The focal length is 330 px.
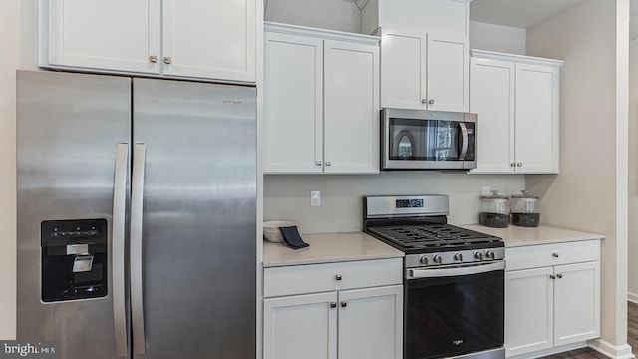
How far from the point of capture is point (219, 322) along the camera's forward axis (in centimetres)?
159

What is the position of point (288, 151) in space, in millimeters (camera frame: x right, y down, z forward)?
(-196, -183, 2146)

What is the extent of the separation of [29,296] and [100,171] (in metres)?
0.58

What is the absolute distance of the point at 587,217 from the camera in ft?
8.57

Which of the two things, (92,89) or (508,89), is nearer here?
(92,89)

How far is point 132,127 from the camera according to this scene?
145cm

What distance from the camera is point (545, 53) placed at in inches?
116

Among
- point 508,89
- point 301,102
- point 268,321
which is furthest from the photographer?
point 508,89

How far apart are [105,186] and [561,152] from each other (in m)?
3.29

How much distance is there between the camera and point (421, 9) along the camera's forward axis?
238 cm

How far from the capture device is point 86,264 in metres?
1.42

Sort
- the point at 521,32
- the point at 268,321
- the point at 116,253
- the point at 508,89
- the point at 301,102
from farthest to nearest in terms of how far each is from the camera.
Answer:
1. the point at 521,32
2. the point at 508,89
3. the point at 301,102
4. the point at 268,321
5. the point at 116,253

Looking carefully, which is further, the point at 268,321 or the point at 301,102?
the point at 301,102

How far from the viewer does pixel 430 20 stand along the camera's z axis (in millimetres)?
2400

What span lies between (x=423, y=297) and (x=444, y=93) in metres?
1.45

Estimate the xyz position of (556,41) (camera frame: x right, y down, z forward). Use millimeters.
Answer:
(2046, -1188, 2861)

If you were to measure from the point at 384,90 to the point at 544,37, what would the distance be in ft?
5.94

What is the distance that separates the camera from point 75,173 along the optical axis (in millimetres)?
1396

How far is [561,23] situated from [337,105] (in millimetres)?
2180

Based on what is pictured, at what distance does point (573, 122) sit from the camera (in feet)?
8.90

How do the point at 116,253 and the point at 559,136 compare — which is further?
the point at 559,136

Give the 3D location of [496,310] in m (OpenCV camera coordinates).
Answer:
(1.13, 0.84, 2.12)

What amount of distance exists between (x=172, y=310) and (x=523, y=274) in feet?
7.19
